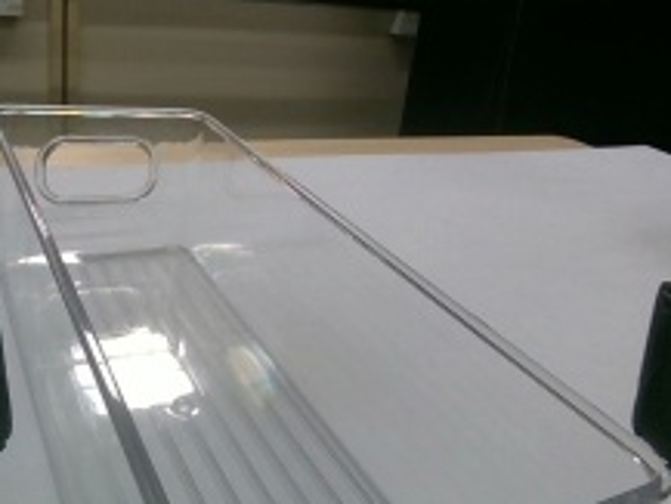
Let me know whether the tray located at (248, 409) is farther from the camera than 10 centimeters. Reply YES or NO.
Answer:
YES.
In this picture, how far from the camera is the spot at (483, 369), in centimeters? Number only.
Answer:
17.2
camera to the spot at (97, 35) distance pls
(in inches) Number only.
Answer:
57.3
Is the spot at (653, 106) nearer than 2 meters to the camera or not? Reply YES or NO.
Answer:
YES.
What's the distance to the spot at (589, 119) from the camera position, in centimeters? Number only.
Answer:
162.6
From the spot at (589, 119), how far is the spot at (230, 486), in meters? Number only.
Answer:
1.593
